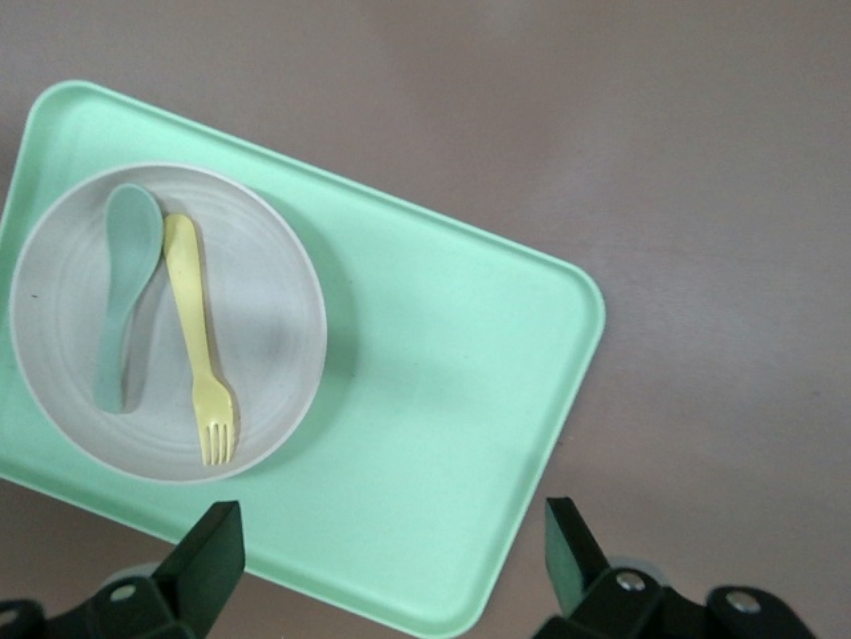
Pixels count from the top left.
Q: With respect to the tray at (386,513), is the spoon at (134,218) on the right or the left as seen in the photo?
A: left
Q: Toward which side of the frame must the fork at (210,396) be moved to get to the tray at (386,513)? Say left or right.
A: right
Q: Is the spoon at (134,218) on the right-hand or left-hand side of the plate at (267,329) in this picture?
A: left
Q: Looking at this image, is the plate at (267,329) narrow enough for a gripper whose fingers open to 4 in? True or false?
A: False.
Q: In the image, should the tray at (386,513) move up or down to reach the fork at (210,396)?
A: up
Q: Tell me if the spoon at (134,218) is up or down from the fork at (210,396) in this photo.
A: up
